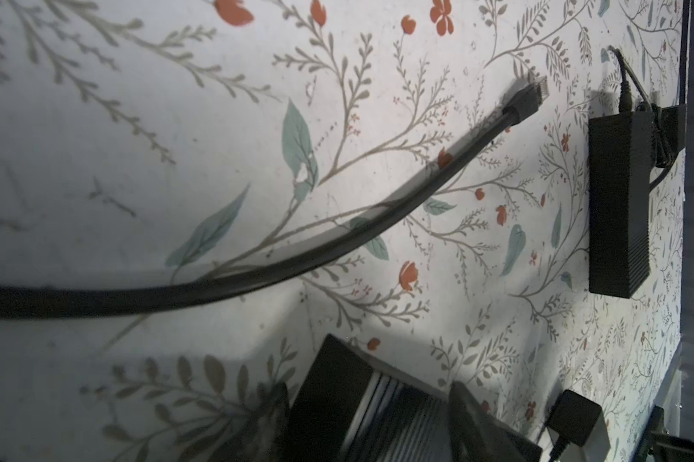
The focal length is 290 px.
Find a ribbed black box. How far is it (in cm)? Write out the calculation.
Location: (619, 134)
Endpoints: (620, 113), (620, 297)
Apparent size = 297 - 113 = 184 px
Real size ≈ 13.8 cm
Distance = focal length · real size / apparent size = 290 · 13.8 / 184 = 21.8 cm
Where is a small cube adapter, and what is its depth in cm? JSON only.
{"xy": [575, 419], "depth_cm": 21.7}
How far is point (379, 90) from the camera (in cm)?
11.4
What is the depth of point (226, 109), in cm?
8.3
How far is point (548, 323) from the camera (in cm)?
21.7
